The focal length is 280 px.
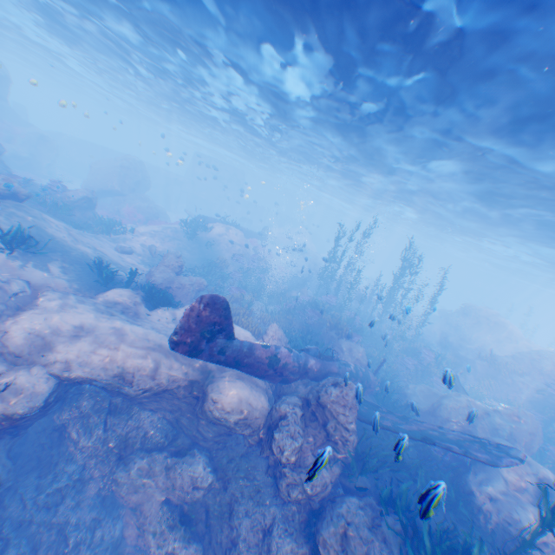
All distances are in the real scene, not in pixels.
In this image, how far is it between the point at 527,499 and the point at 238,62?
70.8ft

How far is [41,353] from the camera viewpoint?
26.0 ft

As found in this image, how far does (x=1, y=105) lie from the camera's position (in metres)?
29.9

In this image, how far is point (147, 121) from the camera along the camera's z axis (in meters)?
51.3

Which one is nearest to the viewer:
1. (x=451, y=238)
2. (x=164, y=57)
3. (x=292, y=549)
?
(x=292, y=549)

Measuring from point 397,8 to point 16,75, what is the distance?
318ft

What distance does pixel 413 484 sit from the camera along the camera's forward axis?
9.01 meters

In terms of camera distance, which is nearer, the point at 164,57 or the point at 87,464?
the point at 87,464

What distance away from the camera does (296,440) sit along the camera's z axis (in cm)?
743

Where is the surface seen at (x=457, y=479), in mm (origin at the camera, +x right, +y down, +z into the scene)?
(6180, 6955, 9531)

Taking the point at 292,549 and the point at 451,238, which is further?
the point at 451,238

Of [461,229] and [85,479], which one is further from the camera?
[461,229]

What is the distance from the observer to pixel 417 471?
8.85 metres

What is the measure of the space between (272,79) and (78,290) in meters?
14.1

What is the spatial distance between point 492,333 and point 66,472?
33598mm

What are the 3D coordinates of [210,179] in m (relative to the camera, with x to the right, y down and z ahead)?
(-11.83, -17.17, 48.84)

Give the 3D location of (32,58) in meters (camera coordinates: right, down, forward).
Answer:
(-32.31, -28.87, 36.59)

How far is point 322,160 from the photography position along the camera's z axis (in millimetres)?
27516

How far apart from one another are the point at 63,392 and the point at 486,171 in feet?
69.9

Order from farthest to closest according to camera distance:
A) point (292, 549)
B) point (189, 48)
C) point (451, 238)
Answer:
1. point (451, 238)
2. point (189, 48)
3. point (292, 549)

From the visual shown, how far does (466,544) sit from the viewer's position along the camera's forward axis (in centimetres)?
639

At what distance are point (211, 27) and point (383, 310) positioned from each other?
21608mm

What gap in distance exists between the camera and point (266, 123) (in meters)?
23.0
